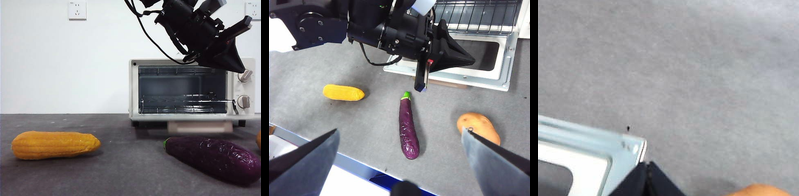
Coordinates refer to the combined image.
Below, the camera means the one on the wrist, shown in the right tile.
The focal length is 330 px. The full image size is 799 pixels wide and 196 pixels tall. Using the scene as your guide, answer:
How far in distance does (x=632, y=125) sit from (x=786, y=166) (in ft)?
0.492

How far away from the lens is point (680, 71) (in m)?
0.366

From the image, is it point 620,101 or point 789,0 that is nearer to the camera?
point 620,101

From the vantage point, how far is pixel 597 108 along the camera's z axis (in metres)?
0.320

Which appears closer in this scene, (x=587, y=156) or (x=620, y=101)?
(x=587, y=156)

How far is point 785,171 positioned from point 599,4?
10.96 inches

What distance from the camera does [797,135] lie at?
0.346 meters

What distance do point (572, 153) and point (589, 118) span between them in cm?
6.9

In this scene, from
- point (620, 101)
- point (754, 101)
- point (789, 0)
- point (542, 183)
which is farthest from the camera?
point (789, 0)

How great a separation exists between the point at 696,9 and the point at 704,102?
0.471 ft

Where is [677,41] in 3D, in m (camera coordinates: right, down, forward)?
(0.011, -0.066, 0.393)

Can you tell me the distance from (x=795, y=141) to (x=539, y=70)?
26.6 centimetres

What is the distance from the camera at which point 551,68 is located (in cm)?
33.7

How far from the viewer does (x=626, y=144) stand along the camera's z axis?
0.834 ft

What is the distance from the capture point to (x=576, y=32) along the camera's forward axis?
371 mm

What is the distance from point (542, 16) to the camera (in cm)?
37.5

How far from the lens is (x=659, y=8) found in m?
0.420

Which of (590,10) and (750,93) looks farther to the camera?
(590,10)

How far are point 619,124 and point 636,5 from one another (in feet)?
0.567

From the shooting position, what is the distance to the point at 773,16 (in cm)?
45.0

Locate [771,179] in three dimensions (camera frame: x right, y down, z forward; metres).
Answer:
(0.093, 0.074, 0.310)

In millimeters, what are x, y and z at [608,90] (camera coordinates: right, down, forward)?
(-61, -7, 334)

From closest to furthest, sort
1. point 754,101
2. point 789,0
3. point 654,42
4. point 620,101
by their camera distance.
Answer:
point 620,101, point 754,101, point 654,42, point 789,0
